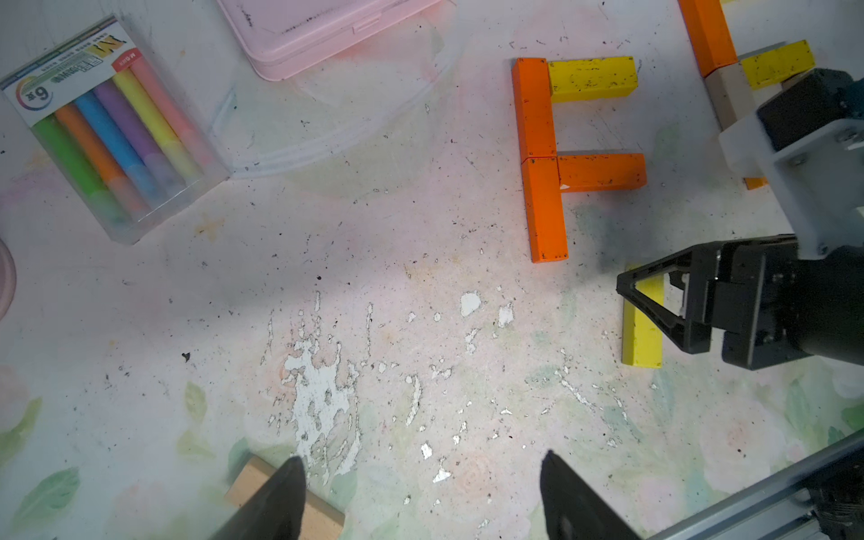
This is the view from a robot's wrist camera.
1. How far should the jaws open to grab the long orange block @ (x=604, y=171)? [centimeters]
3.2 cm
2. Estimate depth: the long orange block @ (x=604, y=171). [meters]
Roughly 0.282 m.
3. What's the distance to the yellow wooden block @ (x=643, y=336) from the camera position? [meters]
0.278 m.
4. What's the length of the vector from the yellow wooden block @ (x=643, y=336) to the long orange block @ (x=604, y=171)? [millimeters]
I get 147 mm.
